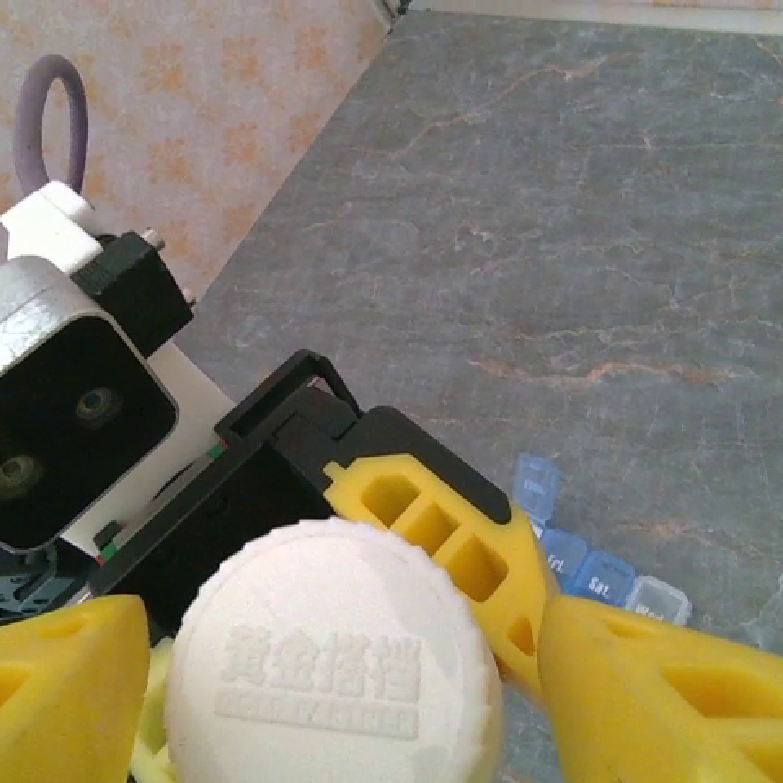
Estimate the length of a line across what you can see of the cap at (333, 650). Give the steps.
Actual size ≈ 4.0 cm
Opposite edges: (173, 650), (488, 650)
Size in the image = 488 - 173 = 315 px
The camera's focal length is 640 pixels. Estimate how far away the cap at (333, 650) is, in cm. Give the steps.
Distance = focal length · actual size / size in the image = 640 · 4.0 / 315 = 8.1 cm
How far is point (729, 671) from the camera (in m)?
0.07
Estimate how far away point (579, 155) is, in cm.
51.3
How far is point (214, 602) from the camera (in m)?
0.08
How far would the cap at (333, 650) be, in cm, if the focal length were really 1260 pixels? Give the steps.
Distance = focal length · actual size / size in the image = 1260 · 4.0 / 315 = 16.0 cm
